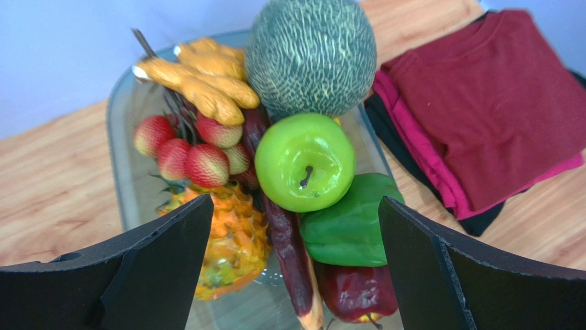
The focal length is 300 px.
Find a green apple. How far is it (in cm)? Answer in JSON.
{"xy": [306, 152], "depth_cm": 21.4}
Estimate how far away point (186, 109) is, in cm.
28.3
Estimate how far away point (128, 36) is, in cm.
32.2
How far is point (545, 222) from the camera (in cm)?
38.4
